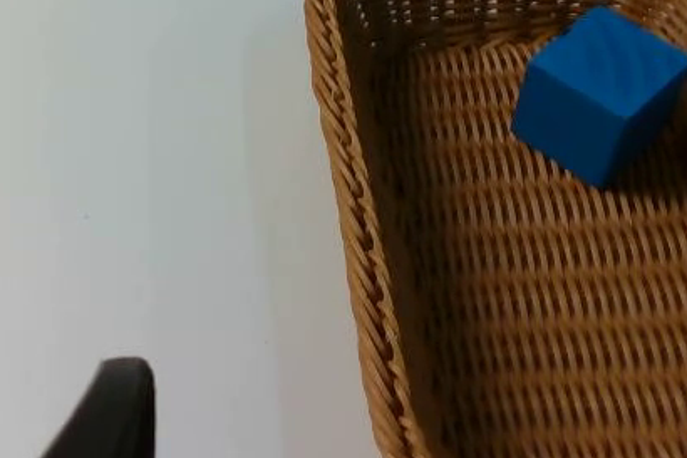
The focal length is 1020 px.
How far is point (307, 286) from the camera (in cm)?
46.6
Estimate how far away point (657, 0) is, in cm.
51.9
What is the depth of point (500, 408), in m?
0.413
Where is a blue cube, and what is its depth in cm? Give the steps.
Location: (602, 89)
Opposite edges: (554, 160), (638, 27)
Span in pixels = sqrt((638 - 554)**2 + (160 - 27)**2) = 157 px
True span ~ 7.0 cm
Depth = focal length * true span / span in pixels = 1020 * 7.0 / 157 = 45.5 cm
